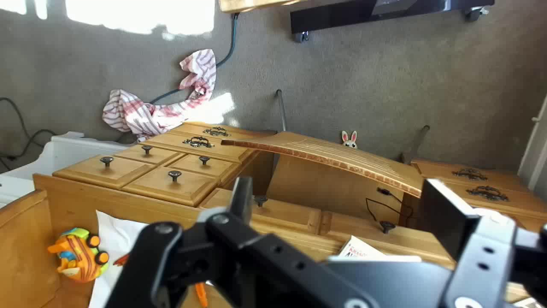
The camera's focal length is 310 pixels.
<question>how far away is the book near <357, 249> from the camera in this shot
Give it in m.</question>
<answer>Close to 0.540 metres.</answer>
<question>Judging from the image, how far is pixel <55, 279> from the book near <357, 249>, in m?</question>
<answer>Best guess: 0.719 metres.</answer>
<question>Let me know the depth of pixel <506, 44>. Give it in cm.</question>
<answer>The depth is 103.6 centimetres.</answer>
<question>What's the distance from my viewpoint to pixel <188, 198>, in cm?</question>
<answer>Close to 67.2 centimetres.</answer>
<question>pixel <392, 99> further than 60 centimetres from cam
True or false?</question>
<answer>true</answer>
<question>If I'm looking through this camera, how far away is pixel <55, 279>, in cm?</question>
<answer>The camera is 75.6 centimetres from pixel <55, 279>.</answer>
